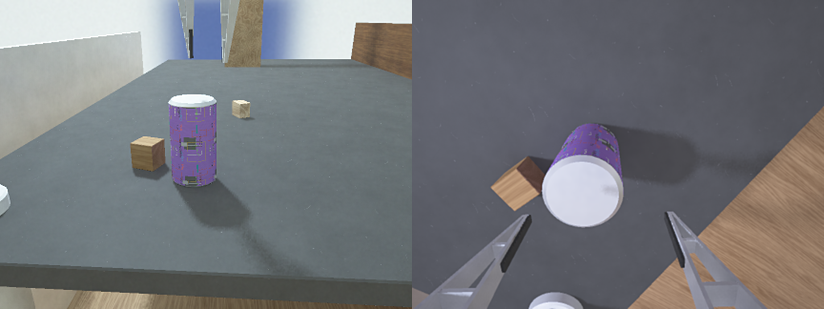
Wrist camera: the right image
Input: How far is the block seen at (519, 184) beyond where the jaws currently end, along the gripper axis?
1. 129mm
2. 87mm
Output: 1.
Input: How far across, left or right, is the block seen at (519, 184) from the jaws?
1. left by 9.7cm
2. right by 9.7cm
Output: 1.
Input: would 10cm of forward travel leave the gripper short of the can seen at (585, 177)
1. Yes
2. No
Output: 2.
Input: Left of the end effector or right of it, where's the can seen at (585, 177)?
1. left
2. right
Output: 1.
